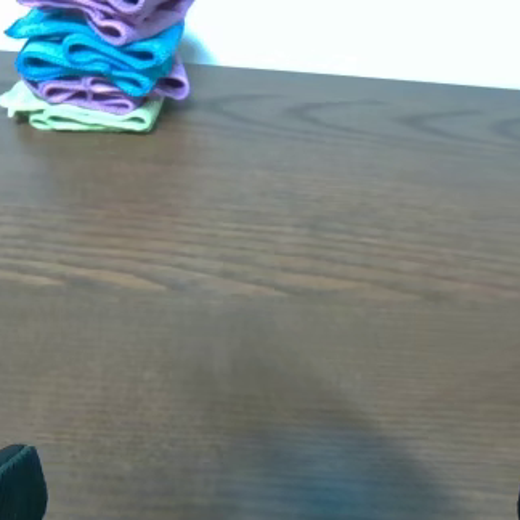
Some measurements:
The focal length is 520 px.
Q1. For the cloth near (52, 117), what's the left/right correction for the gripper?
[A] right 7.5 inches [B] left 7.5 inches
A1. B

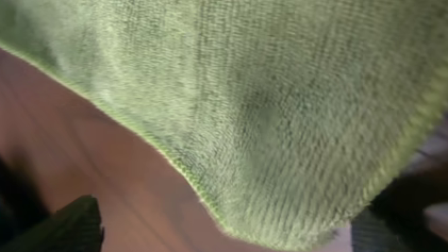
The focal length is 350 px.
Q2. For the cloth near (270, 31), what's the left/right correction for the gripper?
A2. Right 0.5 inches

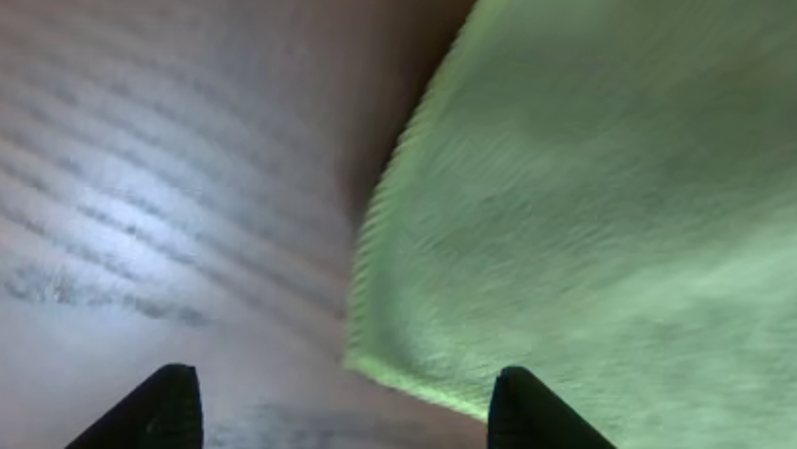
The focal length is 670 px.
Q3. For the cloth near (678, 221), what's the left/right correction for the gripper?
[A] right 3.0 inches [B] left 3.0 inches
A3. A

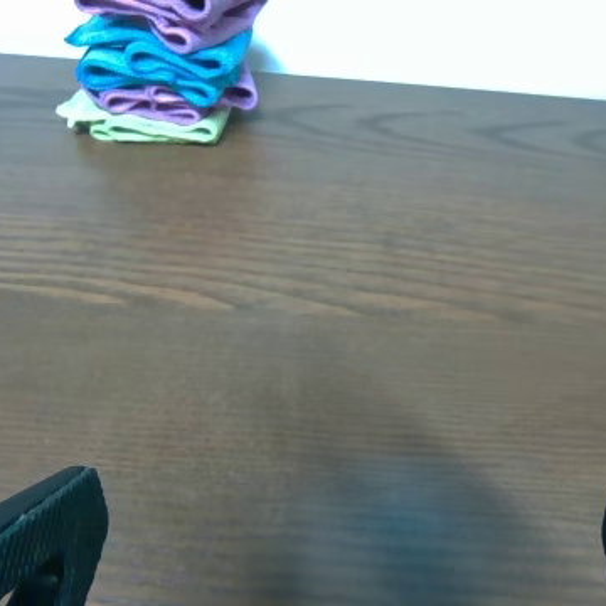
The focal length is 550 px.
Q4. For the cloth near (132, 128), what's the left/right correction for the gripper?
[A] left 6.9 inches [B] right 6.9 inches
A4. A

